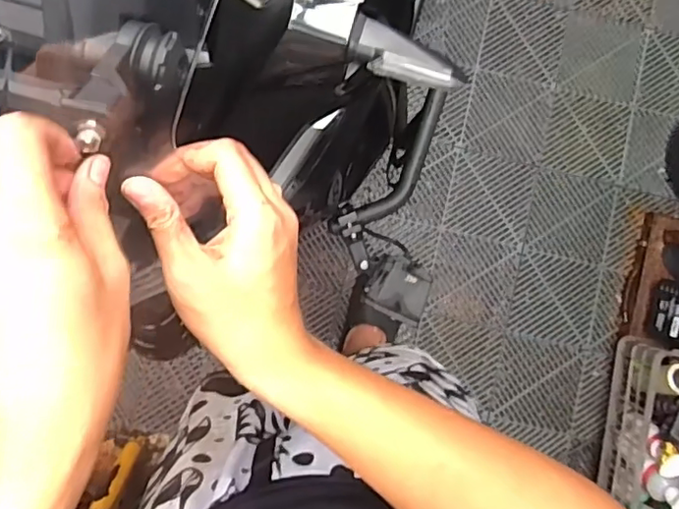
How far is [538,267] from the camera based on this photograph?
1.418 meters

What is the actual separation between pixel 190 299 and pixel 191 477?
0.335 m

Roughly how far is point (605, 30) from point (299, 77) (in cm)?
118.8

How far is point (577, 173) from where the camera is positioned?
4.570ft

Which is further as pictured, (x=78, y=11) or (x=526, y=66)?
(x=526, y=66)

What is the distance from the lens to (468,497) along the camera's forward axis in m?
0.338

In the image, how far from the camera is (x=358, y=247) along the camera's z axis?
0.759 meters

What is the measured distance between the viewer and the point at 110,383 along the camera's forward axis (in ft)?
0.889

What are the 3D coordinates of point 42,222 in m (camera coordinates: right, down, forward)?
(-0.126, -0.015, 0.251)

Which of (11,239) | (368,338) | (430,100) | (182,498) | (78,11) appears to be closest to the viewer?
(11,239)

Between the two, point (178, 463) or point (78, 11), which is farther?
point (178, 463)

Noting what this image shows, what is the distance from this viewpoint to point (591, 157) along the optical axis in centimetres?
138.5

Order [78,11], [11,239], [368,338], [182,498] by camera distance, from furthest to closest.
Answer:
[368,338], [182,498], [78,11], [11,239]

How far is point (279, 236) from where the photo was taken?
33.0 centimetres

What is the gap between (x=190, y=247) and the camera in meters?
0.335

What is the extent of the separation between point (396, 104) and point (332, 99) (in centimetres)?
43.0

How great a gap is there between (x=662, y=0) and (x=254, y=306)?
1.457 metres

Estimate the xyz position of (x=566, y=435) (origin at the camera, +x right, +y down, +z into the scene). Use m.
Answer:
(0.530, 0.408, 1.450)

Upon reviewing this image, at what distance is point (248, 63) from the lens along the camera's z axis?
41.9 centimetres

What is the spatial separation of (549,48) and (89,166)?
4.379 feet

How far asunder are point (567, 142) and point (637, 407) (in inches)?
23.37

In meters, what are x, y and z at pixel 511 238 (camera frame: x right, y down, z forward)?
(0.413, -0.048, 1.413)

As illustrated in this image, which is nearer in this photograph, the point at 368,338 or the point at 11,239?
the point at 11,239
